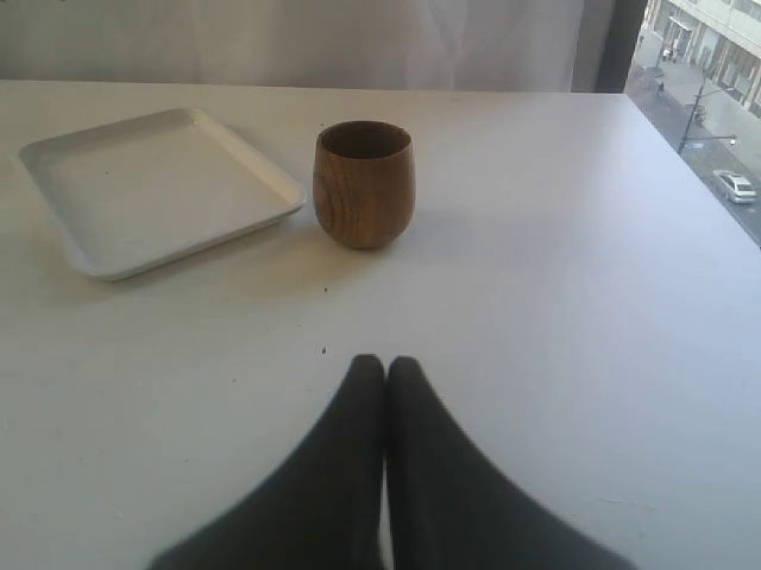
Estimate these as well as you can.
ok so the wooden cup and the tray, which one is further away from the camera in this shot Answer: tray
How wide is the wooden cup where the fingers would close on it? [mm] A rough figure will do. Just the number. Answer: 77
